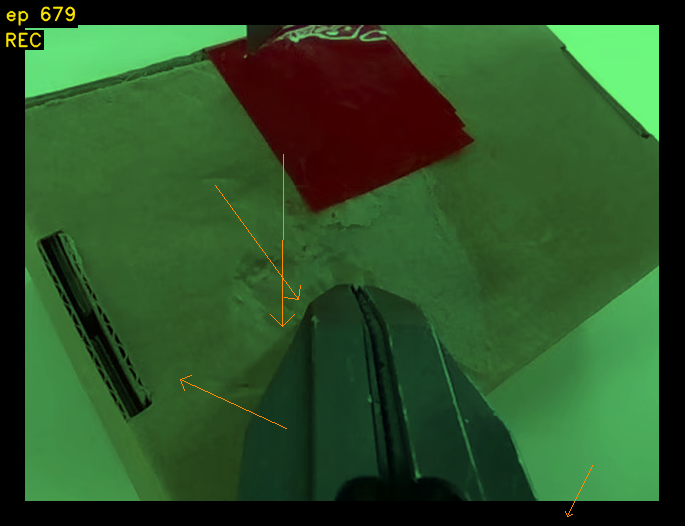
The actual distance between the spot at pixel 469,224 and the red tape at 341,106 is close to 0.039 m.
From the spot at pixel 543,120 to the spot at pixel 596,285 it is 0.045 m.
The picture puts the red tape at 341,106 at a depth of 0.127 m.
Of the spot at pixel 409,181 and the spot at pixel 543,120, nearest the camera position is the spot at pixel 409,181.
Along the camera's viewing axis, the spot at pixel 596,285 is 0.122 m out.
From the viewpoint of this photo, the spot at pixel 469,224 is 0.121 m away.
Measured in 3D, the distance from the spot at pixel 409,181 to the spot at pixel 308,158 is 0.022 m.
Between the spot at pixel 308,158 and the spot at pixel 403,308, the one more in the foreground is the spot at pixel 403,308.
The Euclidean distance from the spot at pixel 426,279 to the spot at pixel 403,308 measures 0.019 m.
